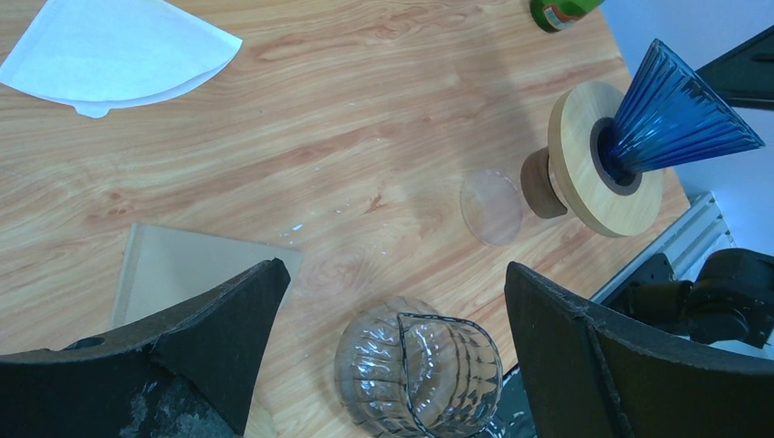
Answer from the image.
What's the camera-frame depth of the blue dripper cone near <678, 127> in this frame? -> 9.5in
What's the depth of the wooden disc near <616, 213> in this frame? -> 10.9in
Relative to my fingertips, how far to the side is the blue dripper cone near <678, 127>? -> 6.9in to the right
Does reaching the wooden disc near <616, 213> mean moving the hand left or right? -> right
